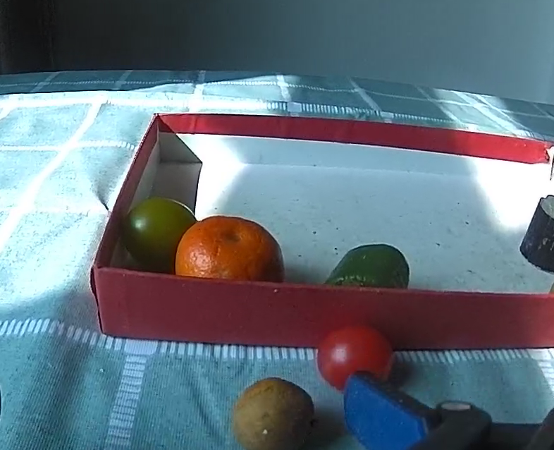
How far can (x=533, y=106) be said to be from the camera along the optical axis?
2.146 feet

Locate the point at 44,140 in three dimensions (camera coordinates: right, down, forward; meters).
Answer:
(-0.177, -0.067, 0.373)

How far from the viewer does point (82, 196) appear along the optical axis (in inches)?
11.66

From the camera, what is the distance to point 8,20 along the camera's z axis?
1039 millimetres

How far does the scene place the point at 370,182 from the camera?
1.145 ft

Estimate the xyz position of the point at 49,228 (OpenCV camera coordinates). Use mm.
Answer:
(-122, 1, 265)

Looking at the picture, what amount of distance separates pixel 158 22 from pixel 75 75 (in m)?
0.650

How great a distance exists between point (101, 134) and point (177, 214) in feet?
0.642

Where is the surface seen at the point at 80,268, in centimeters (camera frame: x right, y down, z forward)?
(-9.2, 2.0, 23.5)

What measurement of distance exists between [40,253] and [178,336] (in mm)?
96

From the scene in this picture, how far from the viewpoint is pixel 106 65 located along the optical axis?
121.6 centimetres

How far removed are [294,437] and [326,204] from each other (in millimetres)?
180

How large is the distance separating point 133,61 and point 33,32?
272 mm

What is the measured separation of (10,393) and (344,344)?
121 millimetres

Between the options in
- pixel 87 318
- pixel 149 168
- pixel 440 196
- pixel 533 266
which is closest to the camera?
pixel 87 318

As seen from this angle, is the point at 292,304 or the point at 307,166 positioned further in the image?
the point at 307,166

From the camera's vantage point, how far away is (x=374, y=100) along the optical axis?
54.8 centimetres

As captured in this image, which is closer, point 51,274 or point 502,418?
point 502,418

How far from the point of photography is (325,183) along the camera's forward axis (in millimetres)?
341

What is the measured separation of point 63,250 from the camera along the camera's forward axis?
0.814 feet

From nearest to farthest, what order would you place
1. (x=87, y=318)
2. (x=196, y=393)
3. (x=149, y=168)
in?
(x=196, y=393)
(x=87, y=318)
(x=149, y=168)

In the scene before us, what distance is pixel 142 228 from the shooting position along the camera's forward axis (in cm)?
22.4

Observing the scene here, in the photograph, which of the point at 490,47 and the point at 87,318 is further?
the point at 490,47
